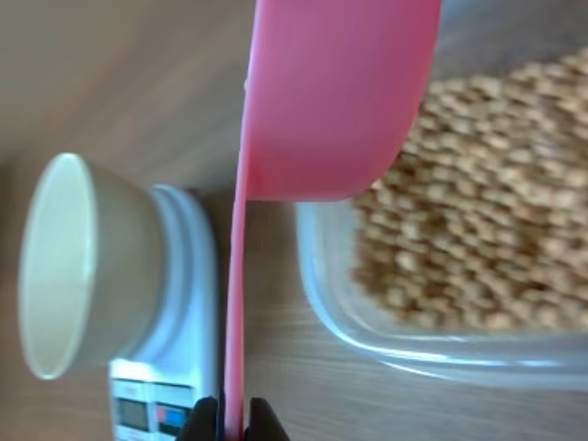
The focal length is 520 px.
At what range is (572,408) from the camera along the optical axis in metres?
0.20

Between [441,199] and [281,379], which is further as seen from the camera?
[281,379]

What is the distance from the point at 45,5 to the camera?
0.59 meters

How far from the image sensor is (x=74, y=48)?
0.68m

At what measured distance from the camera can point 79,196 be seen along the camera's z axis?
42.3 cm

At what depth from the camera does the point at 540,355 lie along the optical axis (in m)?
0.14

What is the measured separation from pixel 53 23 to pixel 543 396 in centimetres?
65.7

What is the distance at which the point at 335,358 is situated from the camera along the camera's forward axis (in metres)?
0.29

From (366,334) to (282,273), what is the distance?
0.491 ft

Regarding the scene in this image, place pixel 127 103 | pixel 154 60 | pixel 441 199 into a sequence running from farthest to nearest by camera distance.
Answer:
1. pixel 127 103
2. pixel 154 60
3. pixel 441 199

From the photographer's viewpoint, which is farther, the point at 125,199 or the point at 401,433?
the point at 125,199

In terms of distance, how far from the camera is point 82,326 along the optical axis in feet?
1.01

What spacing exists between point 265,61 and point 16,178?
998 mm

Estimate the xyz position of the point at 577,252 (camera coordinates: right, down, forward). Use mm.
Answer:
(90, 10, 176)

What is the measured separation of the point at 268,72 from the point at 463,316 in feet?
0.41

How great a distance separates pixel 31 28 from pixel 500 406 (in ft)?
2.19

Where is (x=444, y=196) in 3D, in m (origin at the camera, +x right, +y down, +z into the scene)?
(0.057, -0.009, 0.206)

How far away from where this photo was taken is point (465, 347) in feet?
0.54

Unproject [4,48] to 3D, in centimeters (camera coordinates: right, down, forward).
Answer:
(-39.2, -23.3, 66.5)

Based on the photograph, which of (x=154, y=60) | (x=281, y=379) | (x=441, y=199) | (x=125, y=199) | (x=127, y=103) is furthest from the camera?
(x=127, y=103)

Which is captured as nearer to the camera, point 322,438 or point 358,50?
point 358,50

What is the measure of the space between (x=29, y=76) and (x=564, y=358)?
0.79 meters

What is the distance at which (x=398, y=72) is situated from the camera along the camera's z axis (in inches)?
4.23
